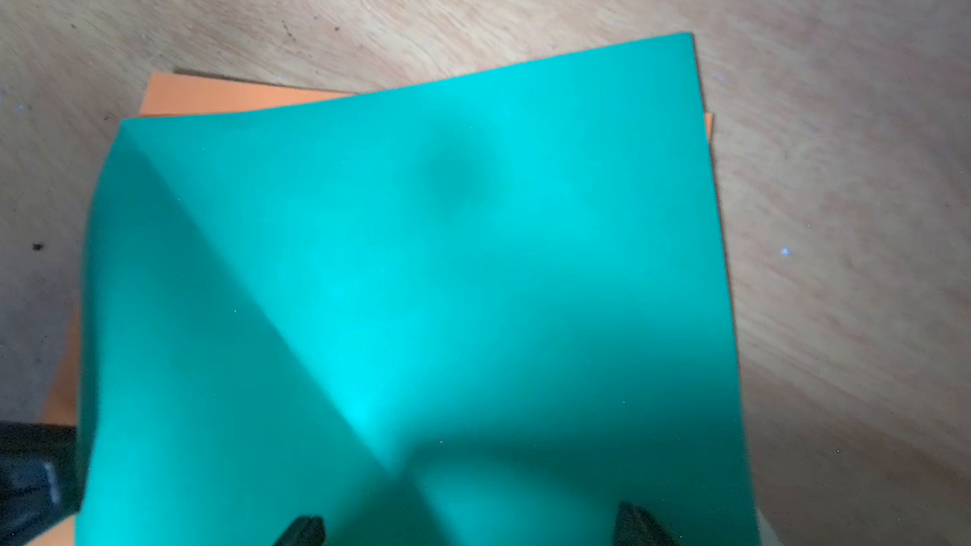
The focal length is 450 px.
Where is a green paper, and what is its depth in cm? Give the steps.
Pixel: (411, 313)
Opposite edges: (84, 429), (734, 350)
Size in the image = √((734 − 84)² + (429 − 350)²) = 655 px
True size ≈ 17.3 cm
Distance from the camera = focal length × true size ÷ size in the image = 450 × 17.3 ÷ 655 = 11.9 cm
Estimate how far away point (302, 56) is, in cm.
15.9
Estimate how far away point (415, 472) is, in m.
0.109
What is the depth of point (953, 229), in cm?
9.7
